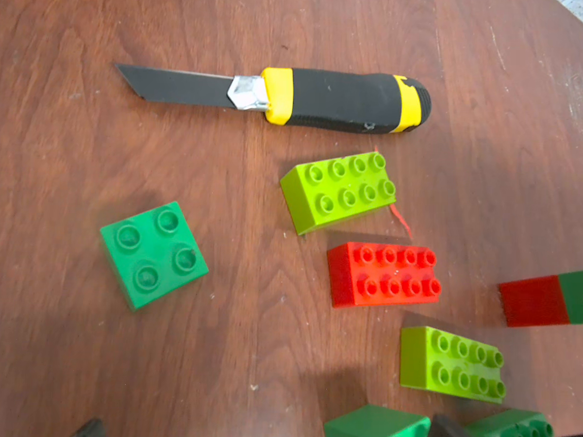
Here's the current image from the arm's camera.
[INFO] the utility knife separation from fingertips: 173mm.
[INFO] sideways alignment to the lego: 61mm right.
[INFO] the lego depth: 178mm.
